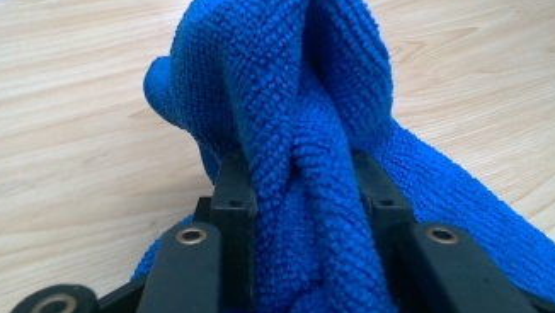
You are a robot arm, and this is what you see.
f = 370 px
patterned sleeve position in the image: not found
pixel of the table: (x=24, y=106)
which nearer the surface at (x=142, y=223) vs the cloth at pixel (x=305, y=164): the cloth at pixel (x=305, y=164)
